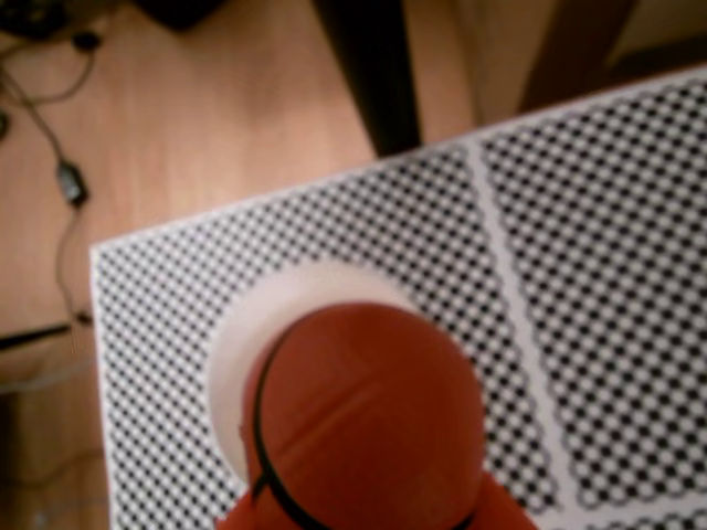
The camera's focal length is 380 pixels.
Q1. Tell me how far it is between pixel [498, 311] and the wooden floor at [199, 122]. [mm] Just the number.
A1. 951

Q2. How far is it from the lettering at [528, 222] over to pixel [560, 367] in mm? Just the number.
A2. not visible

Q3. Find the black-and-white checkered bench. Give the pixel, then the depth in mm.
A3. [597, 276], 215 mm

